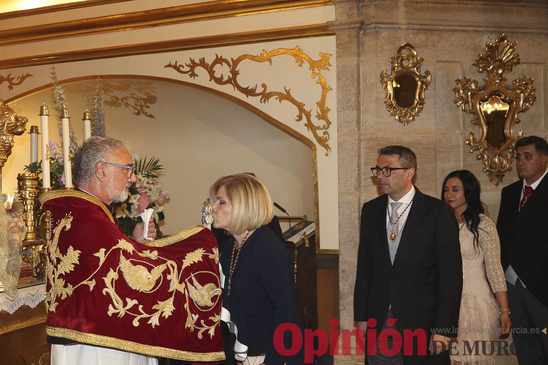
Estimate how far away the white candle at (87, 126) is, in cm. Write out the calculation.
Opposite edges: (86, 110), (88, 138)
Actual size ≈ 17.5 cm
Size in pixels = √((88 - 86)² + (138 - 110)²) = 28 px
Focal length ≈ 490 px
Distance from the camera = focal length × actual size / size in pixels = 490 × 17.5 / 28 = 306.2 cm
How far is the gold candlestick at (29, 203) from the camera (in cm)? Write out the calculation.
Opposite edges: (28, 174), (30, 241)
Actual size ≈ 39.1 cm
Size in pixels = √((30 - 28)² + (241 - 174)²) = 67 px
Distance from the camera = focal length × actual size / size in pixels = 490 × 39.1 / 67 = 286.0 cm
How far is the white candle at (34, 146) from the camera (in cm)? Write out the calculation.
Opposite edges: (34, 125), (34, 163)
Actual size ≈ 23.3 cm
Size in pixels = 163 - 125 = 38 px
Distance from the camera = focal length × actual size / size in pixels = 490 × 23.3 / 38 = 300.4 cm
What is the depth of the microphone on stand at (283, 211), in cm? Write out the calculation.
Opposite edges: (273, 202), (291, 226)
Actual size ≈ 36.2 cm
Size in pixels = √((291 - 273)² + (226 - 202)²) = 30 px
Distance from the camera = focal length × actual size / size in pixels = 490 × 36.2 / 30 = 591.3 cm
